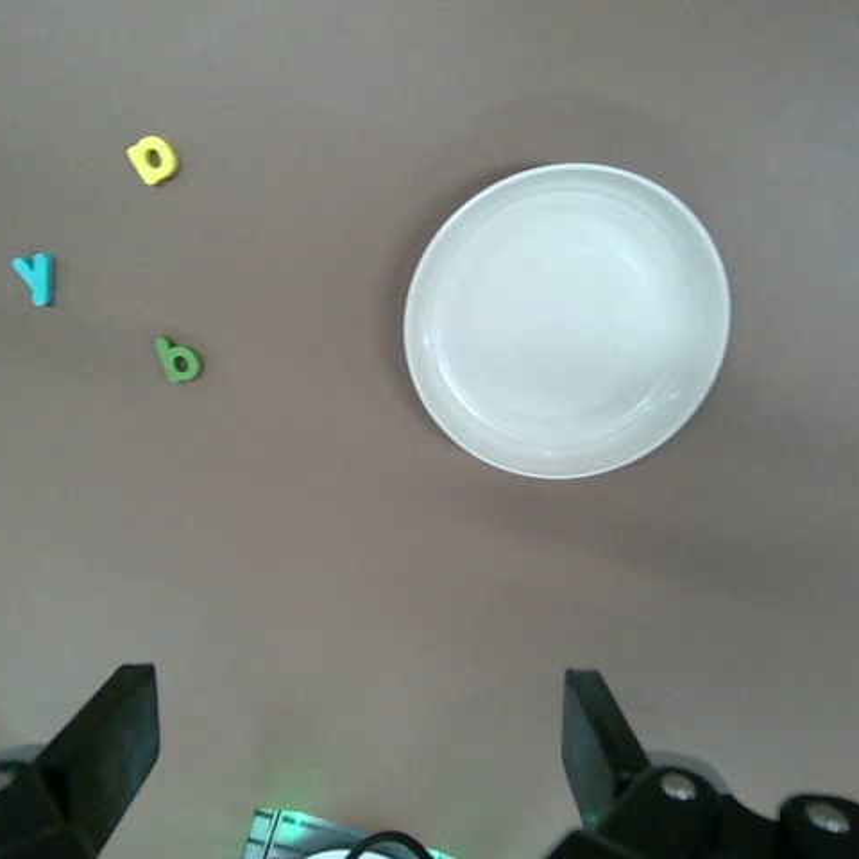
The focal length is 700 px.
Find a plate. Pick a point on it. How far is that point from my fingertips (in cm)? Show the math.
Where the fingertips would meet: pixel (366, 684), depth ~ 16.4 cm
Plate: pixel (569, 308), depth ~ 44.4 cm
Forward = object depth - fingertip depth = 44.4 - 16.4 = 28.0 cm
Right of the fingertips ~ 11.2 cm
Down from the fingertips ~ -13.9 cm
Total distance = sqrt(forward**2 + right**2 + down**2) = sqrt(28.0**2 + 11.2**2 + (-13.9)**2) = 33.2 cm
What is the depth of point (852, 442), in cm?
46.5
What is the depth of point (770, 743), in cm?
56.2
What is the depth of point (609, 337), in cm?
44.9
